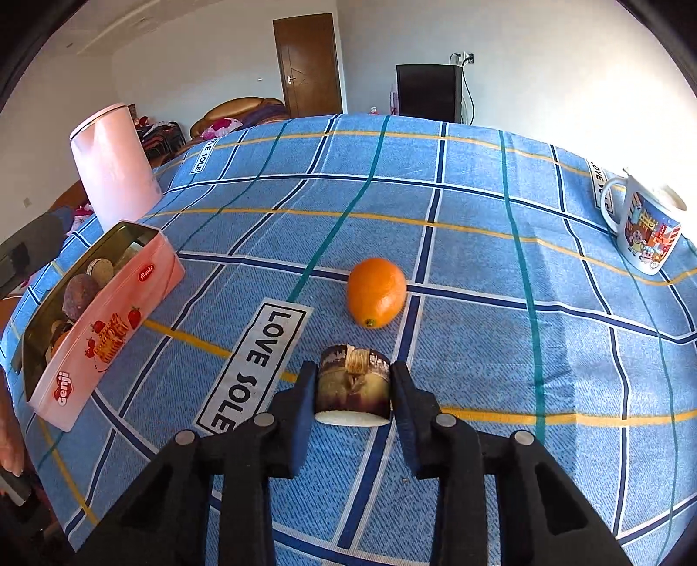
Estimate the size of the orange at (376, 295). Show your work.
Actual span ~ 3.9 cm
Endpoints: (376, 257), (376, 328)
Span in pixels = 328 - 257 = 71 px
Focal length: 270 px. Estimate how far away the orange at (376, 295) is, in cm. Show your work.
Depth = focal length * actual span / span in pixels = 270 * 3.9 / 71 = 14.8 cm
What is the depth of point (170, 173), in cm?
40.0
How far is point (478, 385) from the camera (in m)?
0.121
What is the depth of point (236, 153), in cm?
35.0
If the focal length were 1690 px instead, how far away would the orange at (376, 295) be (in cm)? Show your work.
Depth = focal length * actual span / span in pixels = 1690 * 3.9 / 71 = 92.8 cm
